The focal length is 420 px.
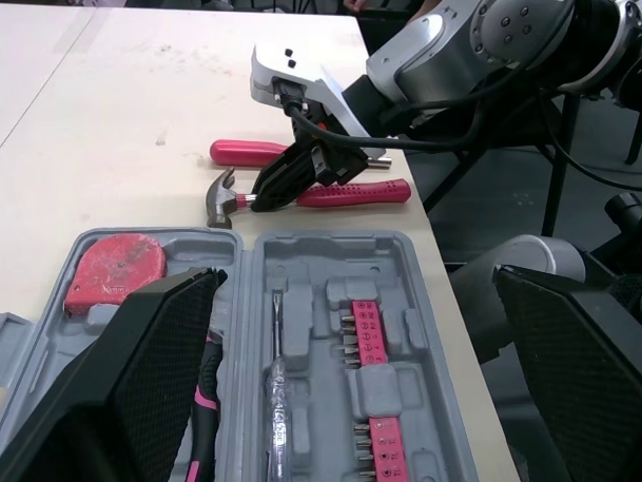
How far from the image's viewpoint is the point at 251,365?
9.24 inches

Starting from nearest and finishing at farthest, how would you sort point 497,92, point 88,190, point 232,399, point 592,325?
point 592,325 → point 232,399 → point 497,92 → point 88,190

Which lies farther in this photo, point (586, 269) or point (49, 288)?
point (586, 269)

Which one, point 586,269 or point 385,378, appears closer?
point 385,378

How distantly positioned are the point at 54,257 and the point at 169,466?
282 millimetres

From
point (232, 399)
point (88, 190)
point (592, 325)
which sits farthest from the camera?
point (88, 190)

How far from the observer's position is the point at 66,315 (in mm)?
257

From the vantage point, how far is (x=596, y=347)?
6.5cm

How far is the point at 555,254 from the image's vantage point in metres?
0.398

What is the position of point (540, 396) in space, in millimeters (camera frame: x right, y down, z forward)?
(44, 31, 83)

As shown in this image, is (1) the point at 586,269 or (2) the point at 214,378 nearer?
(2) the point at 214,378

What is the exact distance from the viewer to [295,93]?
268mm

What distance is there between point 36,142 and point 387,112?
33.4 cm

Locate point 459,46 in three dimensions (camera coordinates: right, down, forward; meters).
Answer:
(0.085, -0.120, 0.254)

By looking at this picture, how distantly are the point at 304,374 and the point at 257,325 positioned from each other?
0.133 ft

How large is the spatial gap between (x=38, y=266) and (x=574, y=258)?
0.456 meters

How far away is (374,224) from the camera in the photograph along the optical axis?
34.1 cm

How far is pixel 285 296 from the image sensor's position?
0.270 metres

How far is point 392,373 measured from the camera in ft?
0.775

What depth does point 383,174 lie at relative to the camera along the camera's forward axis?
0.390 metres

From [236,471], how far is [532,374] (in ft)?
0.542

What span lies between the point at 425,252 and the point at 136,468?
0.928ft

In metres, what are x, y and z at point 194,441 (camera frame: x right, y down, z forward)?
(-0.065, 0.103, 0.212)
